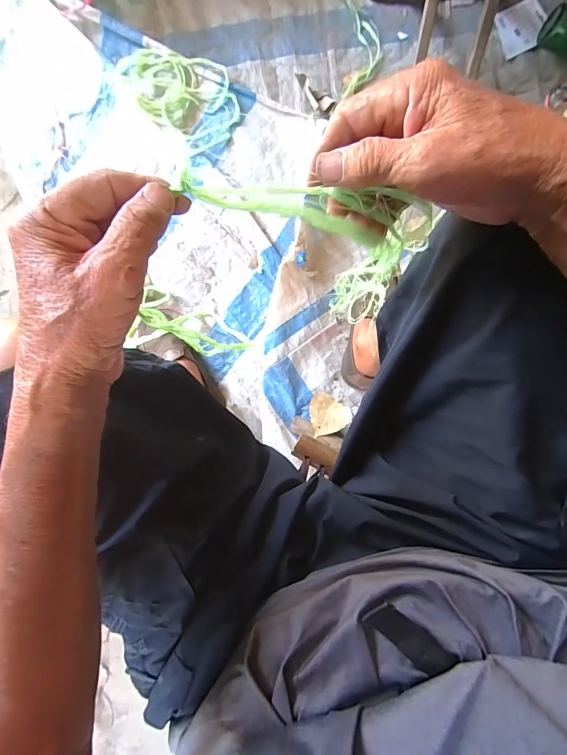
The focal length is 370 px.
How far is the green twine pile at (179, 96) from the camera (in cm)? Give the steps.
Endpoints: (125, 57), (224, 149)
Physical size ≈ 30.2 cm
Apparent size = sqrt((224 - 125)^2 + (149 - 57)^2) = 135 px
Distance from the camera = focal length * physical size / apparent size = 370 * 30.2 / 135 = 82.8 cm
